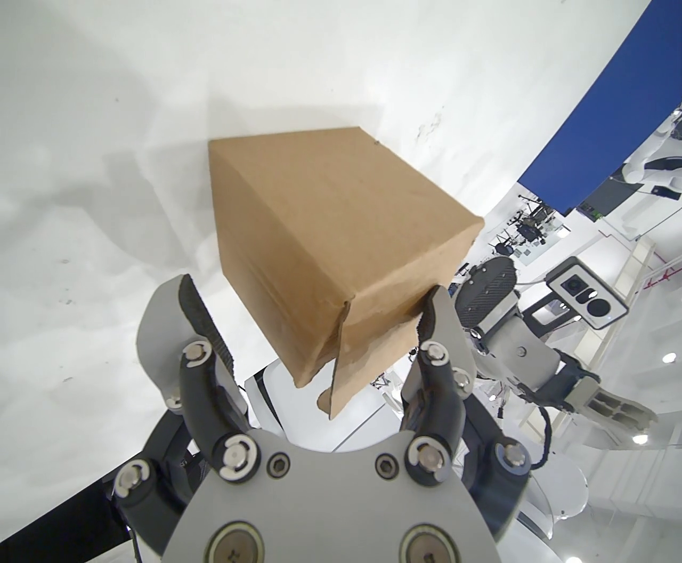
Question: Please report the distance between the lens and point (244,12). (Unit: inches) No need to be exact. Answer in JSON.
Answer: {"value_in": 3}

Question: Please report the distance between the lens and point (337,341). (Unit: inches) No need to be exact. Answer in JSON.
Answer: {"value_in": 3}

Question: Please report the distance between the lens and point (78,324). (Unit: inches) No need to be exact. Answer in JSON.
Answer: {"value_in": 4}

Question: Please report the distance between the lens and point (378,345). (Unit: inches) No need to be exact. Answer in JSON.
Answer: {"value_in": 4}

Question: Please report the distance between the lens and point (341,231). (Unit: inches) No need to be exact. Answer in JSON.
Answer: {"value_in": 3}

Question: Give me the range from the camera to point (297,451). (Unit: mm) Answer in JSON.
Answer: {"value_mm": 62}

